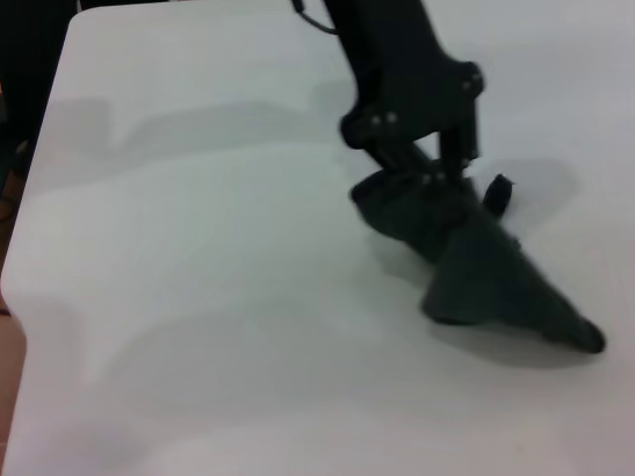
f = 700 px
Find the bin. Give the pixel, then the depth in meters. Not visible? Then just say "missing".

missing

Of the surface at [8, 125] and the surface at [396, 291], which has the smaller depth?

Pretty sure it's the surface at [396, 291].

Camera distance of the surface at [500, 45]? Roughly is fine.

Approximately 0.64 meters.

